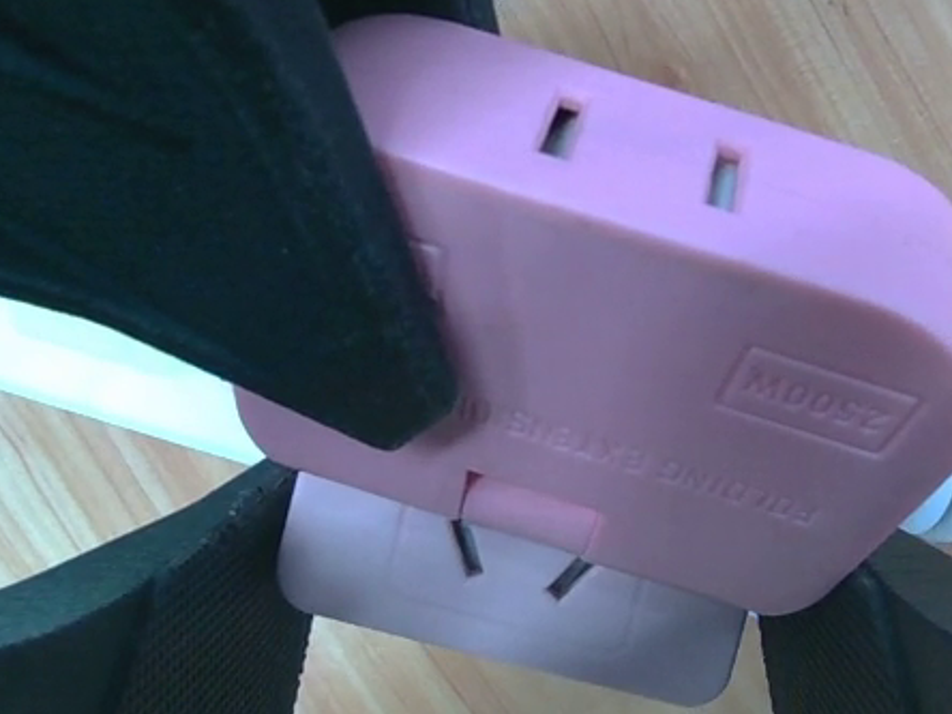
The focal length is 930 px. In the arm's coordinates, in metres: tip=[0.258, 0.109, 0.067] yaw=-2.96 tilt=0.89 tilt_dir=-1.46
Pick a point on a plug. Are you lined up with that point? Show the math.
Plug: pixel (682, 341)
Spot straight below the gripper: (538, 456)
Gap right in the image ≈ 0.008 m
Gap up in the image ≈ 0.018 m
Image right, in the arm's axes = (cos(yaw), sin(yaw)) = (cos(-2.96), sin(-2.96)) = (-0.984, -0.181)
Image up, in the arm's axes = (-sin(yaw), cos(yaw)) = (0.181, -0.984)
Move = gap right · image right + gap up · image up = 0.008 · (-0.984, -0.181) + 0.018 · (0.181, -0.984) = (-0.005, -0.019) m
Target = tip + move = (0.258, 0.109) + (-0.005, -0.019) = (0.253, 0.090) m
Length of the move = √((-0.005)² + (-0.019)²) = 0.01965 m
Lined up (within 0.02 m)? 0.01965 < 0.02, so yes
